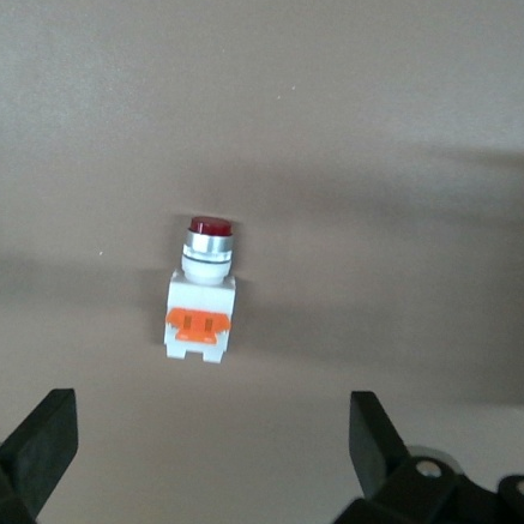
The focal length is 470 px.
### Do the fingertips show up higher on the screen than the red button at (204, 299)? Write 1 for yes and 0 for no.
0

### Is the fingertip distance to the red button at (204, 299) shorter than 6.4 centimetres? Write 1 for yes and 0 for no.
0

